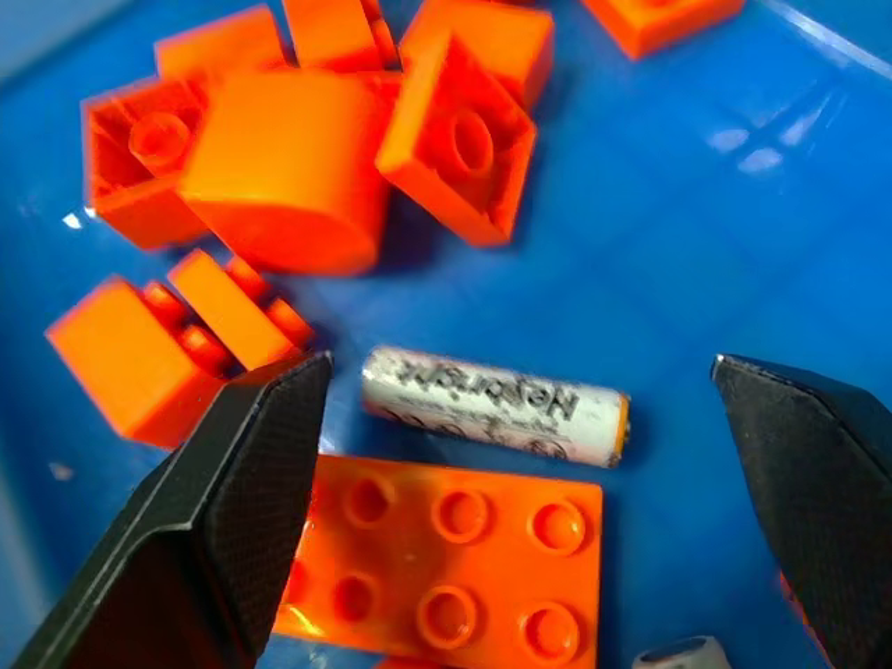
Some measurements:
Before the grasp: does the orange brick at 456,149 fit within a 0.02 meters grip aperture? no
Not the length, the width: how wide is the battery at 544,417 in meters? 0.013
How big is the battery at 544,417 along its longest side in meters? 0.048
How far from the battery at 544,417 is the orange brick at 456,149 in meters? 0.055
How far away from the viewer does the orange brick at 456,149 sit in meters? 0.110
